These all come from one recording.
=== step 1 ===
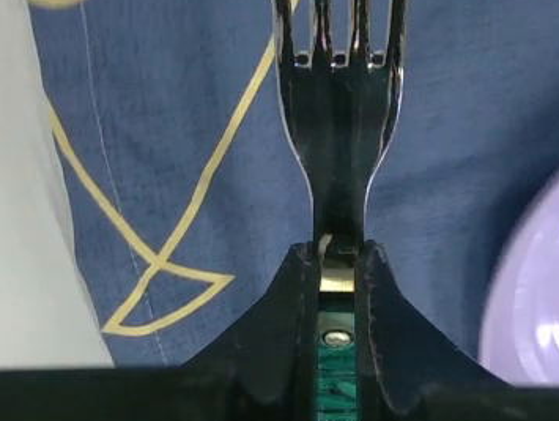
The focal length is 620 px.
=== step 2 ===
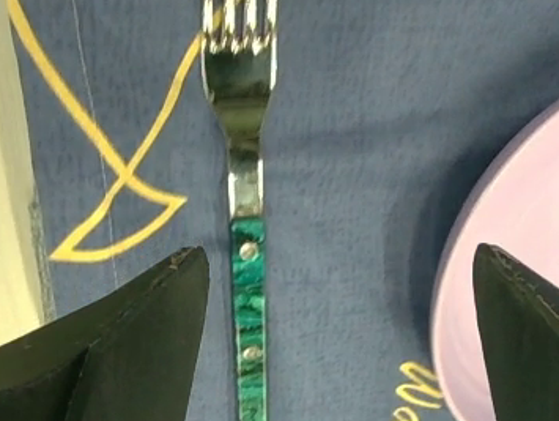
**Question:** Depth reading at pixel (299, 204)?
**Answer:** 0.225 m from the camera.

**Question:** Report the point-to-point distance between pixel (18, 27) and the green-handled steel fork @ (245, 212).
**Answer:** Somewhere around 0.091 m.

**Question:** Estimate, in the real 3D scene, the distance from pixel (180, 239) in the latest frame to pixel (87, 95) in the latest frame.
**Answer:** 0.059 m

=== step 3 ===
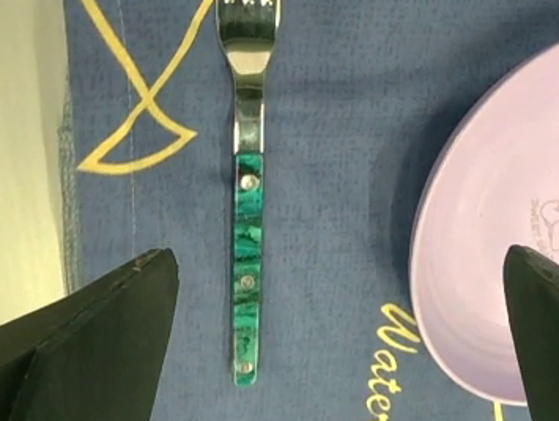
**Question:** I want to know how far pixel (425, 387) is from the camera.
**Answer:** Estimated at 0.325 m.

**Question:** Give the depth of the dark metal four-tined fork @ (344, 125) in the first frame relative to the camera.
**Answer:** Roughly 0.120 m from the viewpoint.

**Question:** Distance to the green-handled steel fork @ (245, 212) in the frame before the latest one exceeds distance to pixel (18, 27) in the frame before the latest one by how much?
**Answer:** 0.043 m, approximately.

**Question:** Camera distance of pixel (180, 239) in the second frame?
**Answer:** Maybe 0.220 m.

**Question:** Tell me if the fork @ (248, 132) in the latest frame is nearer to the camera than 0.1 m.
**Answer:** No

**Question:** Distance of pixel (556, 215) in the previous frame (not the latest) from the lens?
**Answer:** It's roughly 0.254 m from the lens.

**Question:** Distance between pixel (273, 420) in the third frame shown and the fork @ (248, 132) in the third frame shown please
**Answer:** About 0.148 m.

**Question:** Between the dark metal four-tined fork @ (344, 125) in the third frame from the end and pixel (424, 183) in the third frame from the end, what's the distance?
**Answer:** Approximately 0.109 m.

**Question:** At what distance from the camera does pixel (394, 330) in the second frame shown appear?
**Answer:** The camera is 0.259 m from pixel (394, 330) in the second frame shown.

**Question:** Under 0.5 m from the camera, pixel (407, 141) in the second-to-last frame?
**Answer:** Yes

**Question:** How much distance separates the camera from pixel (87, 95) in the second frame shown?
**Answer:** About 0.188 m from the camera.

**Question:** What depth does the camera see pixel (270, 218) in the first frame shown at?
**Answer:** Close to 0.224 m.

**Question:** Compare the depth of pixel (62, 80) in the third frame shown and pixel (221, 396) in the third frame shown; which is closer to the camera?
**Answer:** Pixel (62, 80) in the third frame shown is closer.

